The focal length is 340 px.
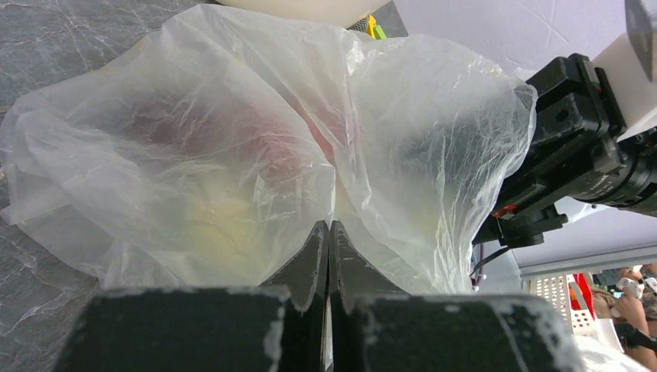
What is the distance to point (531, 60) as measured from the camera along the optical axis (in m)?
0.669

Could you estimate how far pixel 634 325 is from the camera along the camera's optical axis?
132.4cm

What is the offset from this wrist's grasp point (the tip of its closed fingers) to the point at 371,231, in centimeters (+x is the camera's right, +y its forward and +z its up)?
(2.2, 3.4, -0.6)

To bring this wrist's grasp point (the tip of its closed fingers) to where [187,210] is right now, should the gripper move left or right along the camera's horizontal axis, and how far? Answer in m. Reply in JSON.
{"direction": "left", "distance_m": 0.080}

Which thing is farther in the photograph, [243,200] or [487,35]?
[487,35]

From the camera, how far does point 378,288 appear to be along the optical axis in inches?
3.09

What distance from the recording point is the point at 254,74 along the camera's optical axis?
0.192 metres

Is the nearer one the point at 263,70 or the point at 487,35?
the point at 263,70

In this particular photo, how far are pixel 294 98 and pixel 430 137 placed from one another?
0.083m

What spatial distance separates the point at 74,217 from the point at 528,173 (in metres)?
0.262

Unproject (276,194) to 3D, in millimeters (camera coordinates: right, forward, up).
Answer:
(-32, 187, -4)

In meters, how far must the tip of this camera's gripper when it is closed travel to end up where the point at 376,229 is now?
0.043

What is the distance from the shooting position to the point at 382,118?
20.1cm

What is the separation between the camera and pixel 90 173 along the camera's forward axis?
6.94 inches

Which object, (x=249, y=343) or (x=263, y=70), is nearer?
(x=249, y=343)

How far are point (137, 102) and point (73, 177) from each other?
0.055 m

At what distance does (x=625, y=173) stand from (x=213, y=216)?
25.2cm

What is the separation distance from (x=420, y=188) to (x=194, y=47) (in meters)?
0.149

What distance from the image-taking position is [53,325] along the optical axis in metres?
0.153

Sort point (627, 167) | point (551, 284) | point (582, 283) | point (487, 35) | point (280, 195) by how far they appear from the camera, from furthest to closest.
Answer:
point (582, 283) → point (551, 284) → point (487, 35) → point (627, 167) → point (280, 195)

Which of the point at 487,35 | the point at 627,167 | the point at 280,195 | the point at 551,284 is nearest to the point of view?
the point at 280,195

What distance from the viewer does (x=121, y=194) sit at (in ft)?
0.590

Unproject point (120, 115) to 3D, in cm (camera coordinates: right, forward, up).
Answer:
(-12.5, 19.4, 4.2)

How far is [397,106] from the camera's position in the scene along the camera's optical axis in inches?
7.90

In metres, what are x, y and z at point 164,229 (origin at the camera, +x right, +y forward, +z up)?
(-0.093, 0.183, -0.023)

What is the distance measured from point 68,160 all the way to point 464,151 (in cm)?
21.3

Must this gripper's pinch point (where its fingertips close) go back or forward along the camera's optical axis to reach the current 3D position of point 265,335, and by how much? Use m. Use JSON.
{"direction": "back", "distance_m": 0.118}
